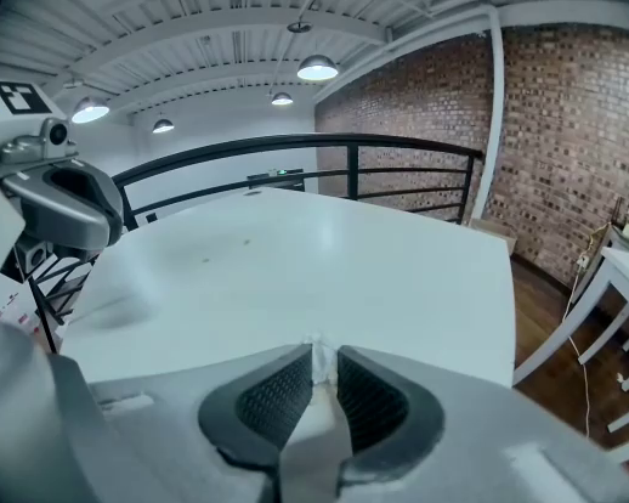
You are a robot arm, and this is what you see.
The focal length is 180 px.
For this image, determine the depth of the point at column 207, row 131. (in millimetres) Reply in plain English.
The depth of the point at column 207, row 131 is 4196 mm.
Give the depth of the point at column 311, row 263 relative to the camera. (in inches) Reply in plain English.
Looking through the camera, the point at column 311, row 263 is about 8.7 in away.
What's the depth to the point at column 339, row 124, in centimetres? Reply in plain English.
From the lens, the point at column 339, row 124 is about 386.4 cm away.
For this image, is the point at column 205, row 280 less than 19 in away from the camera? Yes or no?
yes
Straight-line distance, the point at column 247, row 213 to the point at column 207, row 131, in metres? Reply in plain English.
The segment joining the point at column 247, row 213 and the point at column 207, row 131 has a length of 5.647 m.
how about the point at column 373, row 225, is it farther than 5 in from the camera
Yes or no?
yes
